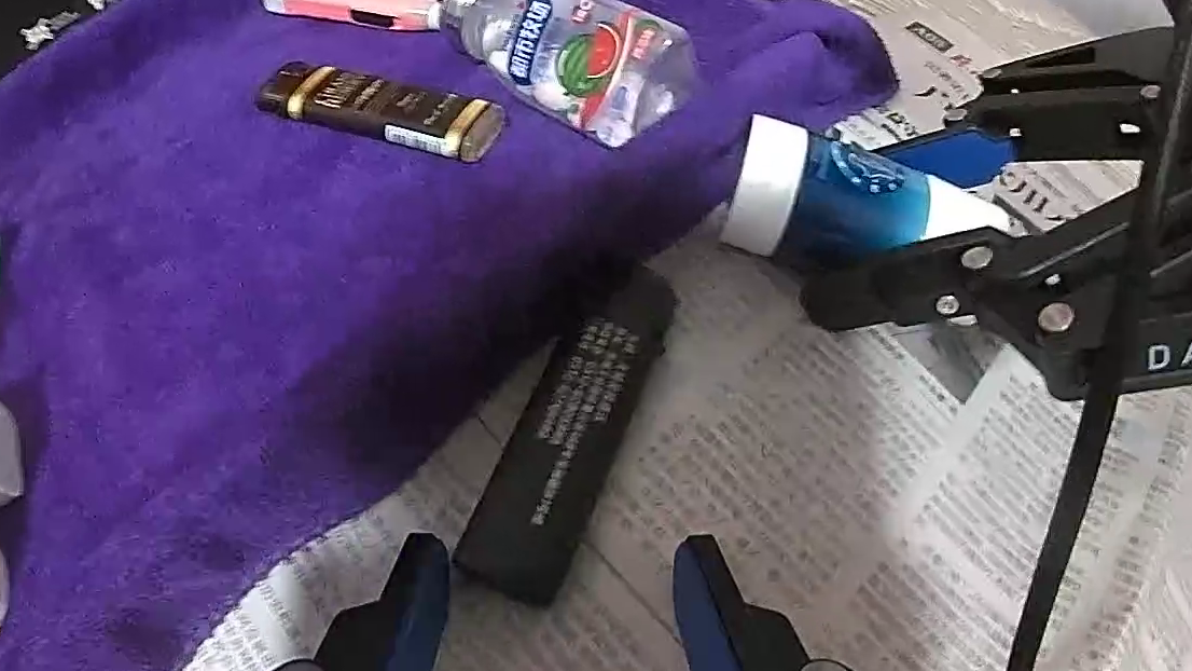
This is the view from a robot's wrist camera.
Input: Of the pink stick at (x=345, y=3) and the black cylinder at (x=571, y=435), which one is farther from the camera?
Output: the pink stick
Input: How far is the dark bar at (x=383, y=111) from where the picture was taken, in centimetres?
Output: approx. 17.5 centimetres
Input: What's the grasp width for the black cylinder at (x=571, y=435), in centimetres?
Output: approx. 2.0 centimetres
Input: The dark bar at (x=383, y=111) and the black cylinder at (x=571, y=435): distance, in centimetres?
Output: approx. 11.3 centimetres
